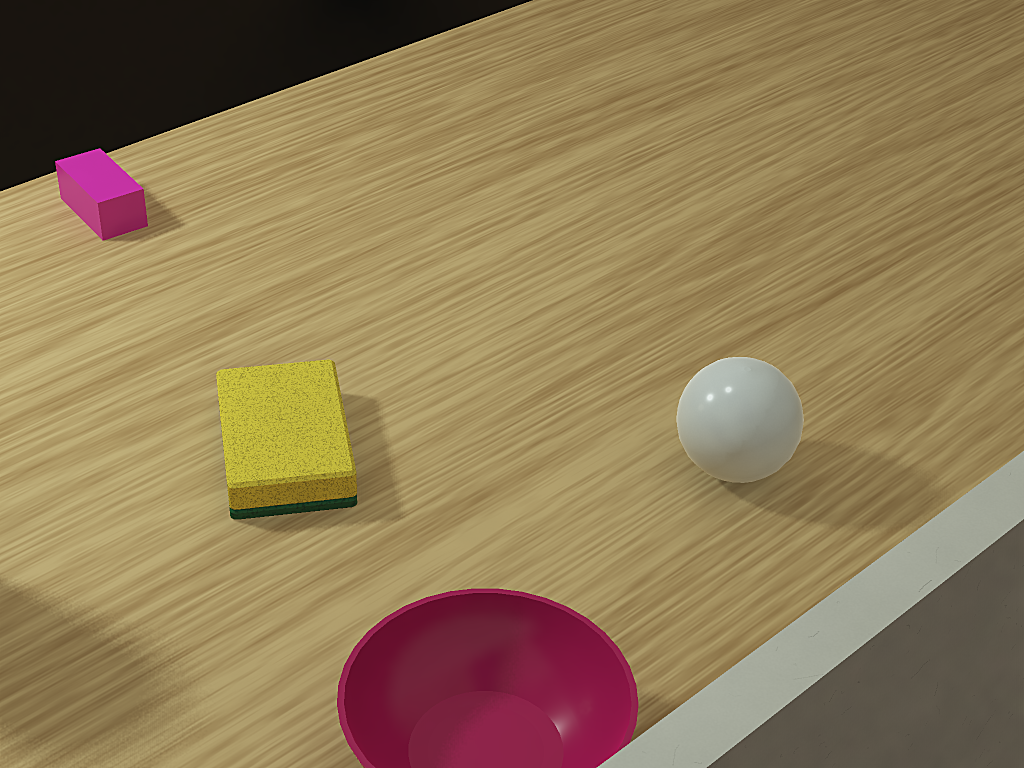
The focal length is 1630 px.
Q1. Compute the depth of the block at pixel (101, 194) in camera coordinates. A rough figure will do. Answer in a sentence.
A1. The distance between the lens and the block at pixel (101, 194) is 41 inches.

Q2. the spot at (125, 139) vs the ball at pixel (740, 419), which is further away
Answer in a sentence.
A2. When the spot at (125, 139) and the ball at pixel (740, 419) are compared by camera distance, the farther is the spot at (125, 139).

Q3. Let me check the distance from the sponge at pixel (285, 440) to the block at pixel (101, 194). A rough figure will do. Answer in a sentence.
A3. The sponge at pixel (285, 440) and the block at pixel (101, 194) are 11 inches apart.

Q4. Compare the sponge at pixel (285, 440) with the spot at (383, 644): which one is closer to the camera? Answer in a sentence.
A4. Comparing the sponge at pixel (285, 440) and the spot at (383, 644), the smaller distance from the camera belongs to the spot at (383, 644).

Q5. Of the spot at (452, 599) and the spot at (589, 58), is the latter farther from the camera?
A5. Yes.

